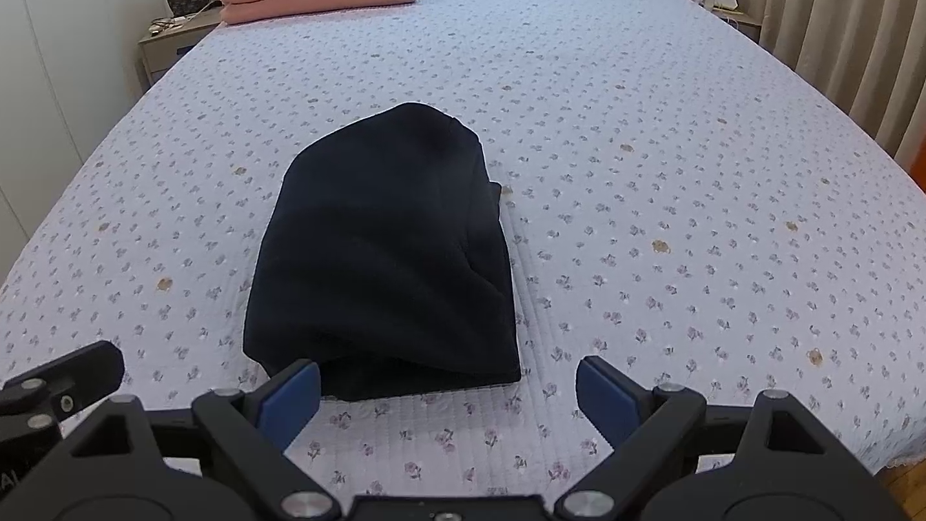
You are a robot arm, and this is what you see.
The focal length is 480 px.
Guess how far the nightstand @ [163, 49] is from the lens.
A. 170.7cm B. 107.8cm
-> A. 170.7cm
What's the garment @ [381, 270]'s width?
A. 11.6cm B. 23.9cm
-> B. 23.9cm
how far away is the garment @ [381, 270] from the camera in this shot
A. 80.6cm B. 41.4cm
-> B. 41.4cm
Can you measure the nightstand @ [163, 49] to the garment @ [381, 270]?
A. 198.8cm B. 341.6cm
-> A. 198.8cm
